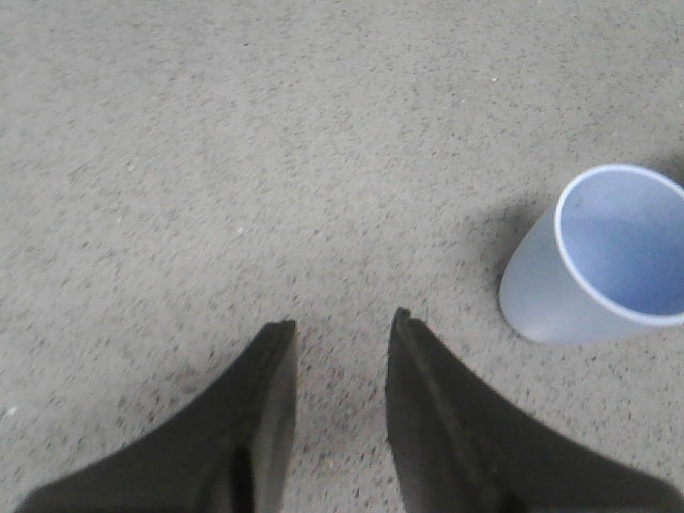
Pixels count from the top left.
I want the one farther from the camera, pixel 497,26 or pixel 56,271. Return JSON. -> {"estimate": "pixel 497,26"}
I want the one farther from the camera, pixel 36,282 or pixel 494,195. Return JSON. -> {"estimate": "pixel 494,195"}
I want the one farther from the camera, pixel 601,90 or pixel 310,297. Return JSON. -> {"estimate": "pixel 601,90"}
How far apart are pixel 601,90 and pixel 94,253 in real space, point to point, in centimetres? Round it. Return JSON. -> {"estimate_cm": 38}
